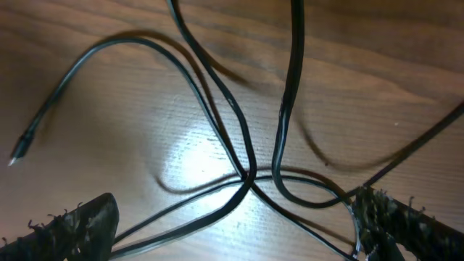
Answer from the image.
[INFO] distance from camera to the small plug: 21cm.
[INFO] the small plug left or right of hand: Left.
